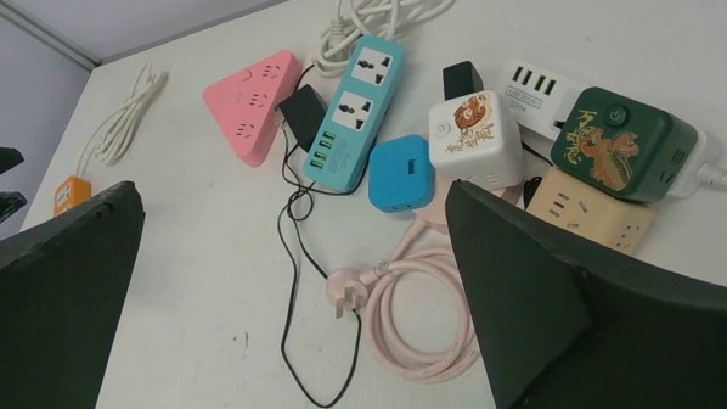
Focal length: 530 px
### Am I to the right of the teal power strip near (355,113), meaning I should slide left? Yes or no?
No.

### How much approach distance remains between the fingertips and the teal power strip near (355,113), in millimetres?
The teal power strip near (355,113) is 260 mm ahead.

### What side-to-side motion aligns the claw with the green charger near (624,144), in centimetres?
That's 19.4 cm right.

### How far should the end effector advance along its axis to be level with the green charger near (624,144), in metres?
That'd be 0.109 m.

